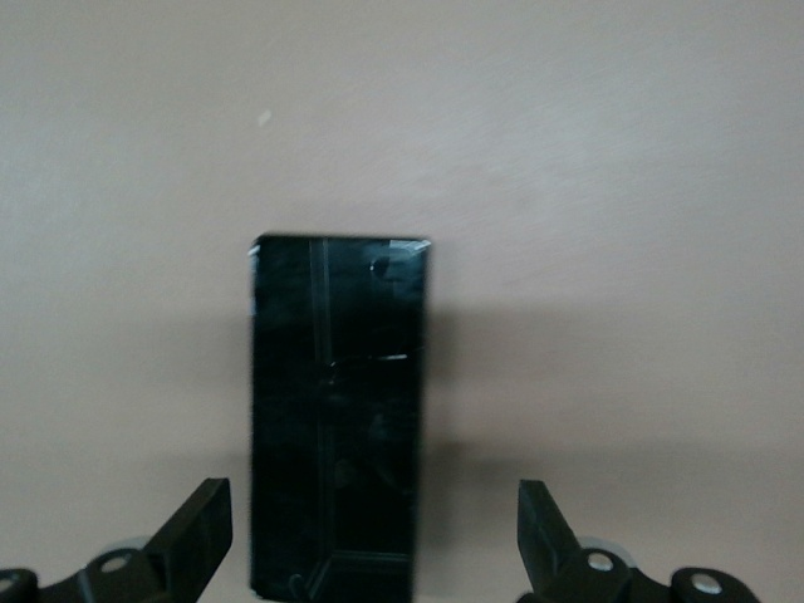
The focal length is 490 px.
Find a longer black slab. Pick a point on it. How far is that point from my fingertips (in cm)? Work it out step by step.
Where the fingertips would meet: pixel (375, 491), depth ≈ 16.4 cm
Longer black slab: pixel (339, 300), depth ≈ 17.7 cm
Ahead = object depth − fingertip depth = 17.7 − 16.4 = 1.3 cm
Right of the fingertips ≈ -1.4 cm
Down from the fingertips ≈ -6.4 cm
Distance = √(ahead² + right² + down²) = √(1.3² + (-1.4)² + (-6.4)²) = 6.7 cm
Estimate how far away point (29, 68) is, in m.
0.201
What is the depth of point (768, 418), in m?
0.191
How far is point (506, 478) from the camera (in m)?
0.203
